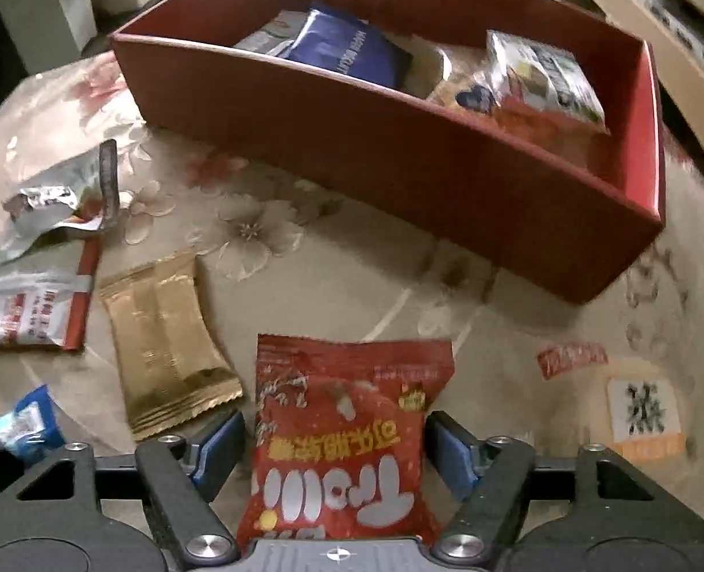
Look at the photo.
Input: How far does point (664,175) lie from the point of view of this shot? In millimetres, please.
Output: Around 137 mm.
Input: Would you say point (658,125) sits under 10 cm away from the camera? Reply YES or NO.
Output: NO.
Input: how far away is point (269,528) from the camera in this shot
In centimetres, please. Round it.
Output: Around 11 cm.
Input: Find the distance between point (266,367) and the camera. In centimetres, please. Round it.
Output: Around 14 cm.
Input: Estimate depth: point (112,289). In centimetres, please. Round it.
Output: Around 18 cm.
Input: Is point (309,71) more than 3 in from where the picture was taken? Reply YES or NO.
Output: YES.
